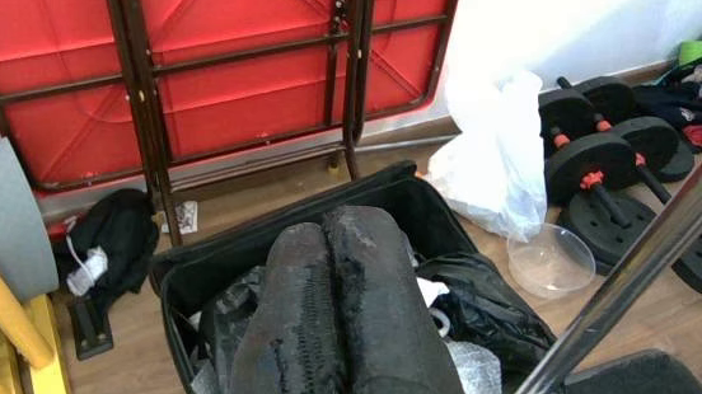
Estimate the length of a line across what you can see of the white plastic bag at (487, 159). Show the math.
Real size ≈ 30.9 cm
Edge pixels: (487, 81), (487, 229)
Apparent size = 229 − 81 = 148 px
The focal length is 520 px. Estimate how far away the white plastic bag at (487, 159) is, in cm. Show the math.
Distance from the camera = focal length × real size / apparent size = 520 × 30.9 / 148 = 108.6 cm
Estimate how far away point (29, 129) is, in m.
0.812
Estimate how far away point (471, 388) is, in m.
0.686
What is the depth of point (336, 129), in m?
1.035
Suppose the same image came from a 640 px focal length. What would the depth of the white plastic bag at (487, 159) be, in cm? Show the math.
Distance from the camera = focal length × real size / apparent size = 640 × 30.9 / 148 = 133.6 cm
